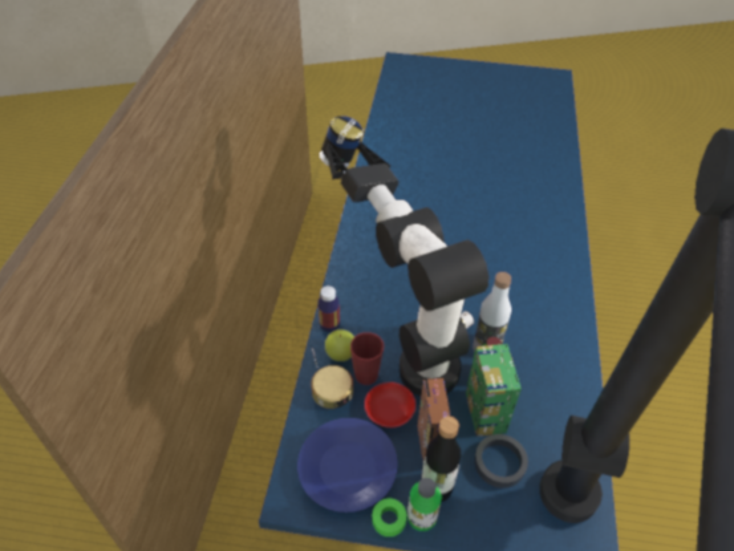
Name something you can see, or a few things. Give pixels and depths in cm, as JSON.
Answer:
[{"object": "box", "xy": [493, 389], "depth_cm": 118.5}, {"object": "bowl", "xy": [389, 404], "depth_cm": 134.8}, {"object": "jar", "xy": [343, 138], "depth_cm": 142.6}]

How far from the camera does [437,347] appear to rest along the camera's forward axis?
1268mm

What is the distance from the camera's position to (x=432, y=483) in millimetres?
1110

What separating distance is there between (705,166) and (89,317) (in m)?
0.94

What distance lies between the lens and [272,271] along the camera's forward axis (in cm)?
231.6

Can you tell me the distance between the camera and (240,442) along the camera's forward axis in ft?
6.77

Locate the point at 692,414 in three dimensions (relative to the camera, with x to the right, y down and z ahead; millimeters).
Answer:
(1055, 452, 2137)

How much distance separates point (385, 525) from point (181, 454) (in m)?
0.67

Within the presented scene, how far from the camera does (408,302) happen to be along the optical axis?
1530 mm

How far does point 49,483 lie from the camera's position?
197.6 cm

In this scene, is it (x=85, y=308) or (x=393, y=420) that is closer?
(x=85, y=308)

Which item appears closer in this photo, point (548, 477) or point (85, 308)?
point (85, 308)

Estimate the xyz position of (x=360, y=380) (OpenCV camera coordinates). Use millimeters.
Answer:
(-13, 216, 1373)

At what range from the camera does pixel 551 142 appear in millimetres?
1937

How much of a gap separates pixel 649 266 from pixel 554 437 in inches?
59.35

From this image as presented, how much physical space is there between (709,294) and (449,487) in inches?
25.07

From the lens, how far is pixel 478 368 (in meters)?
1.24

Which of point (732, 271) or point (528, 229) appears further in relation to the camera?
point (528, 229)
